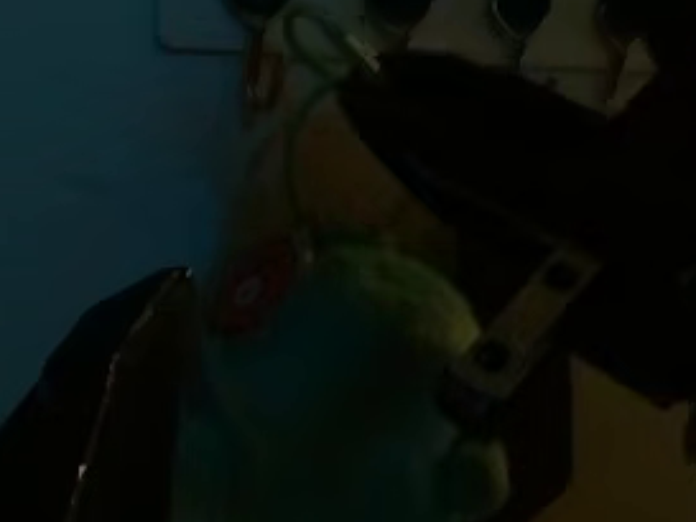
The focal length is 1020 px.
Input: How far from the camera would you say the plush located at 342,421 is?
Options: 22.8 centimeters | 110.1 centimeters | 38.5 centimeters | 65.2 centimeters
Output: 22.8 centimeters
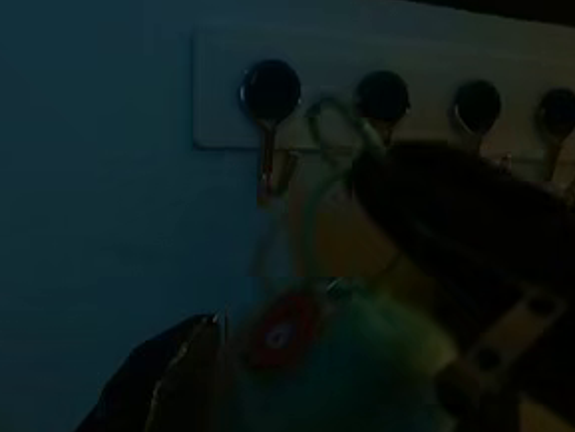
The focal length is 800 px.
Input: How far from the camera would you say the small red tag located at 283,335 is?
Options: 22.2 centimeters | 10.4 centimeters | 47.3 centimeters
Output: 22.2 centimeters
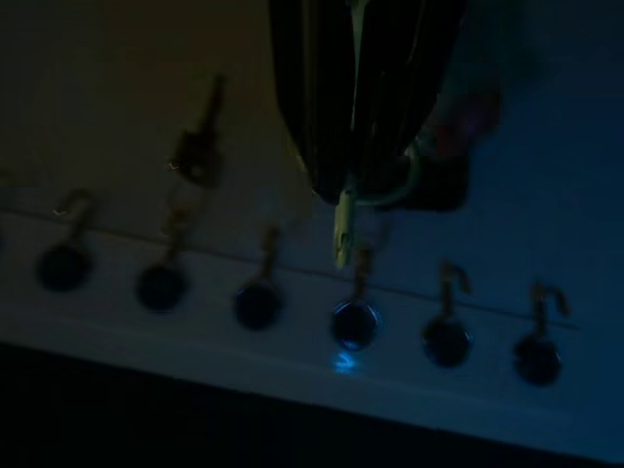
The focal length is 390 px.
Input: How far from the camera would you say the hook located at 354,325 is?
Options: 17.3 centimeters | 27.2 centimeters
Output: 17.3 centimeters
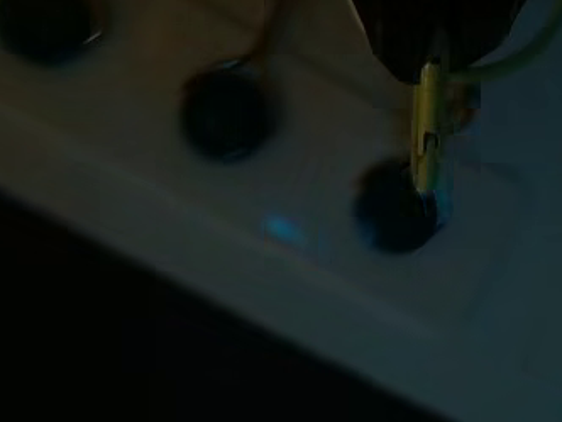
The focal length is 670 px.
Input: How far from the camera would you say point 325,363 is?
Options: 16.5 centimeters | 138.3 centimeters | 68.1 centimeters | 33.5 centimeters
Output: 16.5 centimeters
